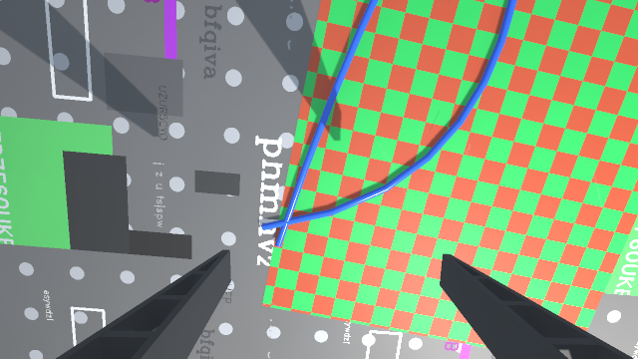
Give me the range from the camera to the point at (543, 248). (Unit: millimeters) 216 mm
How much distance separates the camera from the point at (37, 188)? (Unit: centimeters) 20.7 cm
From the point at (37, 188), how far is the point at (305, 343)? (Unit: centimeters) 24.5 cm
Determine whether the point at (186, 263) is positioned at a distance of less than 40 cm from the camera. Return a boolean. True
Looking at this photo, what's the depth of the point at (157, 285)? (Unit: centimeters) 22.1 cm
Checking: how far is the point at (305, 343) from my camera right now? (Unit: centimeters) 23.1 cm
